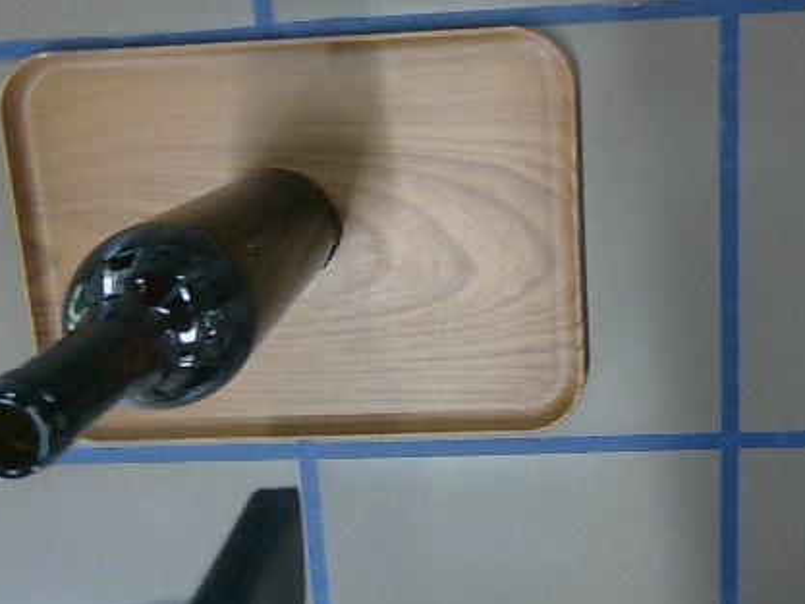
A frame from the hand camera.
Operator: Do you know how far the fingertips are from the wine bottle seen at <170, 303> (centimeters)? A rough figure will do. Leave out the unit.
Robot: 21
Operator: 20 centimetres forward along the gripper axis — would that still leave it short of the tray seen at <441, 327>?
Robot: yes
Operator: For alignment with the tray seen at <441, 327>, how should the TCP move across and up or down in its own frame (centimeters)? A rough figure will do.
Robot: left 5; down 6
